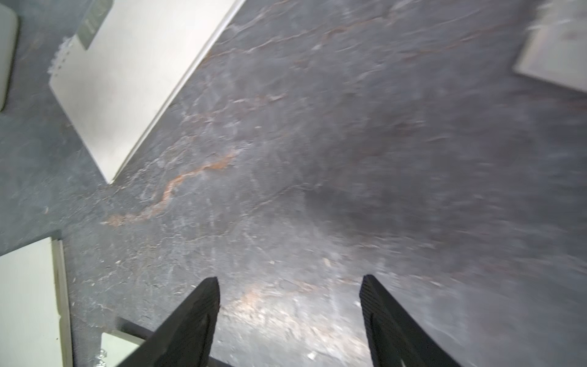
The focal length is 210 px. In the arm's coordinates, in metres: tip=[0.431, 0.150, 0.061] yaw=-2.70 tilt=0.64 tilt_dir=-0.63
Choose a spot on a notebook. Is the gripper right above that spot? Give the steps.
Notebook: pixel (123, 66)
Spot straight below the gripper: (314, 262)
Offset right in the picture ≈ -0.204 m
Offset up in the picture ≈ 0.168 m
Picture right, in the arm's axes = (cos(yaw), sin(yaw)) = (cos(-2.70), sin(-2.70)) = (-0.904, -0.427)
Picture up, in the arm's axes = (-sin(yaw), cos(yaw)) = (0.427, -0.904)
Move = offset right × picture right + offset up × picture up = -0.204 × (-0.904, -0.427) + 0.168 × (0.427, -0.904) = (0.256, -0.065) m
Goal = tip + move = (0.431, 0.150) + (0.256, -0.065) = (0.687, 0.085) m
Length of the move = √(0.256² + (-0.065)²) = 0.264 m
Lined up (within 0.02 m)? 0.264 ≥ 0.02, so no
